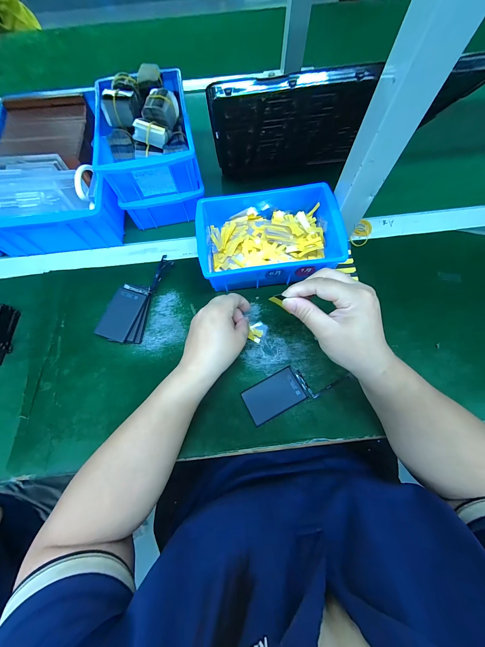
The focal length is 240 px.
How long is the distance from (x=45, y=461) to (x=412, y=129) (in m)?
0.563

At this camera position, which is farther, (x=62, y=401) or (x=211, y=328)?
(x=62, y=401)

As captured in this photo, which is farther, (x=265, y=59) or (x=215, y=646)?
(x=265, y=59)

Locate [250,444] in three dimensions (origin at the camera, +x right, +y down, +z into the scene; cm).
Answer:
(1.0, 15.4, 30.4)

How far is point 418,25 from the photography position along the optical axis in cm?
18.1

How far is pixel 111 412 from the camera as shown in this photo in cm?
32.2

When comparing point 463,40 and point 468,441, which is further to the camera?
point 468,441

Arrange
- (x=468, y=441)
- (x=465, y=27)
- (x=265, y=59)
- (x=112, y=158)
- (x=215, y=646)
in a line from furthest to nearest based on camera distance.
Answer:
(x=265, y=59) → (x=112, y=158) → (x=468, y=441) → (x=465, y=27) → (x=215, y=646)

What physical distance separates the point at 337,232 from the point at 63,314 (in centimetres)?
42.2

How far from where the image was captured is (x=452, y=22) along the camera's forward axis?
17.2 cm

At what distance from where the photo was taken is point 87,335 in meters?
0.354

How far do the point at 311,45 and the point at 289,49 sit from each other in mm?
48

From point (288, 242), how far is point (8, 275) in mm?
466

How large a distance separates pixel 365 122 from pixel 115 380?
1.439ft

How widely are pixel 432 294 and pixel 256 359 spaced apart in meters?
0.286

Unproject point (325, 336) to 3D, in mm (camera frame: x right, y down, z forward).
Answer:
(77, 12, 221)

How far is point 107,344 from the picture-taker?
1.143ft

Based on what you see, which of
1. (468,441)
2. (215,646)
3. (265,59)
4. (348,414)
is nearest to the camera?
(215,646)

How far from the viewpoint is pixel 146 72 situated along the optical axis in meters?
0.351

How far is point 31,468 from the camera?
30.1cm

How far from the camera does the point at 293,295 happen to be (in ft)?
0.778

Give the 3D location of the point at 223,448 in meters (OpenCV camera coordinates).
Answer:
(-0.024, 0.159, 0.303)

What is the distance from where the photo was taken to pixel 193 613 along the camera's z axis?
0.539ft
